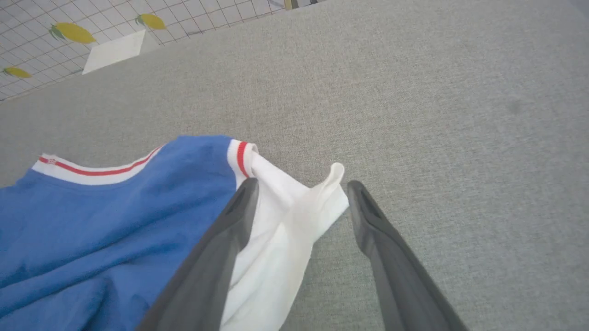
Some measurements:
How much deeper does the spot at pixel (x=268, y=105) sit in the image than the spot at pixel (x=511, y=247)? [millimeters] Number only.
72
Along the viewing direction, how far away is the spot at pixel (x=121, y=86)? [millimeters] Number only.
271
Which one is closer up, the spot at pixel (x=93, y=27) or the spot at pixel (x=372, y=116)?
spot at pixel (x=372, y=116)
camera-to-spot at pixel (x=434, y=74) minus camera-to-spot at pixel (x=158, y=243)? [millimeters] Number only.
34
